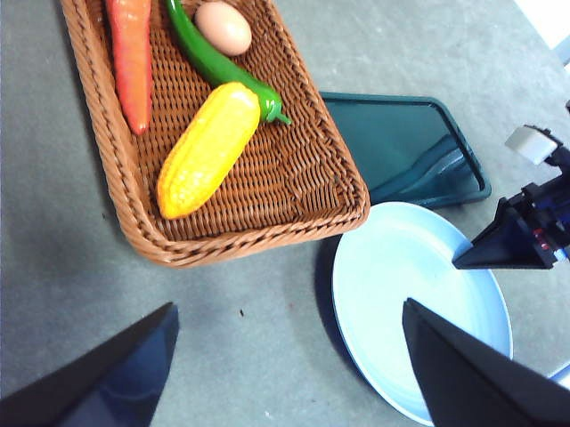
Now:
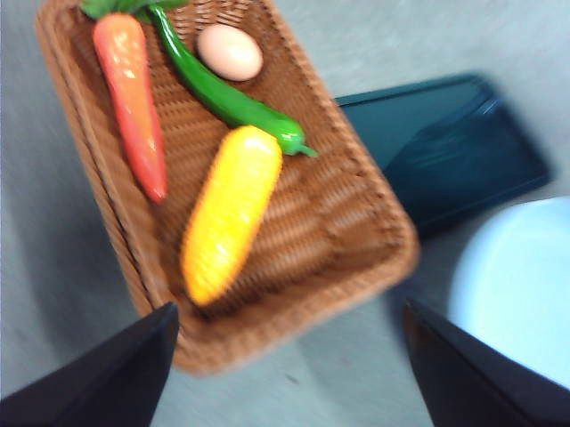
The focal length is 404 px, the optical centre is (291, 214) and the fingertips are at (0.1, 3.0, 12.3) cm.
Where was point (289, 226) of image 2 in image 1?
[257, 182]
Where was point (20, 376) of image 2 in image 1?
out of view
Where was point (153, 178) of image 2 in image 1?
[140, 112]
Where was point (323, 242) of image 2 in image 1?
[285, 200]
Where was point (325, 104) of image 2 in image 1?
[305, 81]
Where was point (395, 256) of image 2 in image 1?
[350, 210]
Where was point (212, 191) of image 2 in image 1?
[197, 127]
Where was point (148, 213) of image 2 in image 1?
[130, 142]
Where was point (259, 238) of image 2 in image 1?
[229, 186]
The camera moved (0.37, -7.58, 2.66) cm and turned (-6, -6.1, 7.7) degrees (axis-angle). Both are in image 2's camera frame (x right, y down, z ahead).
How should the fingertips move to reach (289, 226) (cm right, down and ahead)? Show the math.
Match in image 1: (257, 182)
Lens distortion: small
Without the rotation = (257, 182) rotated by (6, 6.1, -7.7) degrees = (293, 141)
Disparity in y = 141 − 226 = -85 px
Pixels from centre = 141 − 214 = -73 px
Depth = (focal length × move down − pixels from centre × move ahead) ÷ disparity = (404 × (-7.58) − (-73) × 2.66) ÷ (-85) = (-3062.32 − (-194.18)) ÷ (-85) = -2868.14 ÷ (-85) = 33.7 cm
Right of the camera = (x − centre x) × depth ÷ focal length = (289 − 291) × 33.7 ÷ 404 = -0.2 cm
Down from the camera = (y − centre y) × depth ÷ focal length = (226 − 214) × 33.7 ÷ 404 = 1.0 cm
From the fingertips = (right, down, depth) − fingertips = (-0.2, 1.0, 33.7) − (0.1, 3.0, 12.3) = (-0.3, -2.0, 21.4) cm
Between the fingers? no
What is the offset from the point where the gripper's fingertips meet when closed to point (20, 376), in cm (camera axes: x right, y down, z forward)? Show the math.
Match in image 1: out of view, so can't triangulate
Estimated depth ≈ 25.7 cm
Right of the camera = (x − centre x) × depth ÷ focal length = (20 − 291) × 25.7 ÷ 404 = -17.2 cm
Down from the camera = (y − centre y) × depth ÷ focal length = (376 − 214) × 25.7 ÷ 404 = 10.3 cm
From the fingertips = (right, down, depth) − fingertips = (-17.2, 10.3, 25.7) − (0.1, 3.0, 12.3) = (-17.3, 7.3, 13.4) cm
Between the fingers? no
